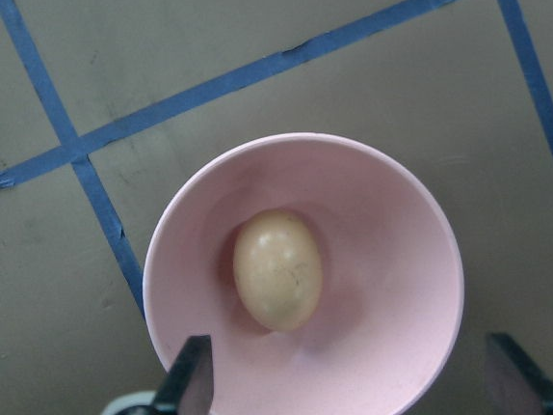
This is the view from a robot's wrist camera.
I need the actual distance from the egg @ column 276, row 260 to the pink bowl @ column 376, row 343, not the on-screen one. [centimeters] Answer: It's about 6.5 centimeters.
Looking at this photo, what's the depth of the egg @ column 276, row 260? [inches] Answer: Approximately 8.4 inches.
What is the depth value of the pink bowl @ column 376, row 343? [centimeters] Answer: About 22.1 centimeters from the camera.
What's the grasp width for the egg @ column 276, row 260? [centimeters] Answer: Roughly 4.3 centimeters.
